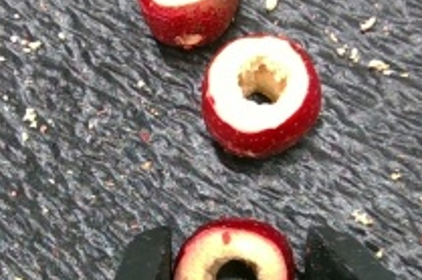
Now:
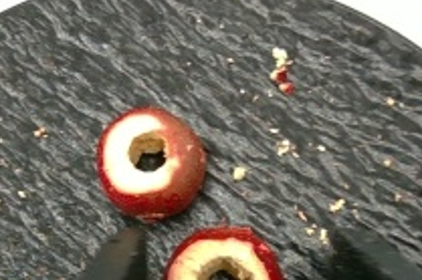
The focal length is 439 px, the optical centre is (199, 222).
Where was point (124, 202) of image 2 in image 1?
[162, 18]
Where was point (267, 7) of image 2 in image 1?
out of view
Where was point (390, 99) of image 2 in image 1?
out of view
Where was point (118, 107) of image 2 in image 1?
out of view
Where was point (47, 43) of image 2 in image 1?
out of view
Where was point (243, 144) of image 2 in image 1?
out of view
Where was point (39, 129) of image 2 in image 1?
out of view
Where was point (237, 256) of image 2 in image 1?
[273, 52]
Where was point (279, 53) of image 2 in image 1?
out of view
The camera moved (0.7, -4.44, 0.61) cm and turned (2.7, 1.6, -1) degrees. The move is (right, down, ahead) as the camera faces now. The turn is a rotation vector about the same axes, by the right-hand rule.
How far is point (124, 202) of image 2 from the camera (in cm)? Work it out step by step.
Same point in image 1: (162, 18)
Lens distortion: small
With the camera's turn undone = (162, 18) rotated by (-2.7, -1.6, 1) degrees = (154, 41)
Parallax in y = 41 − 202 = -161 px
Pixels from centre = 41 − 222 = -181 px
Depth = (focal length × move down − pixels from centre × move ahead) ÷ parallax = (439 × (-4.44) − (-181) × 0.61) ÷ (-161) = (-1949.16 − (-110.41)) ÷ (-161) = -1838.75 ÷ (-161) = 11.4 cm
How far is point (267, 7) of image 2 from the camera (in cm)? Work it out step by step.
Same point in image 1: out of view, so can't triangulate
Depth by eye ≈ 12.3 cm
